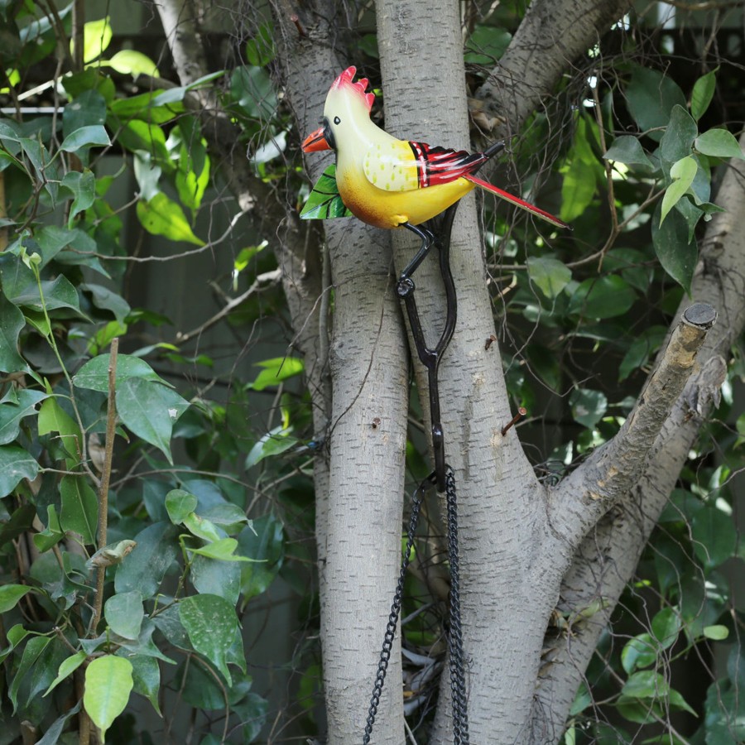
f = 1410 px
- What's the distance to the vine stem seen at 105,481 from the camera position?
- 94.5 centimeters
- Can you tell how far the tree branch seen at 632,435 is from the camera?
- 93.3 centimeters
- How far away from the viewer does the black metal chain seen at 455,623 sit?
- 93.4 centimeters
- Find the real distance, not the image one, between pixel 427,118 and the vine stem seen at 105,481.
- 32.9 centimeters
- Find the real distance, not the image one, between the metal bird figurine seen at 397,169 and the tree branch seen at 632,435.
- 23.4 centimeters
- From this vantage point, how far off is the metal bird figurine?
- 90.0 centimeters
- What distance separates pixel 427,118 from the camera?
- 97.0 centimeters
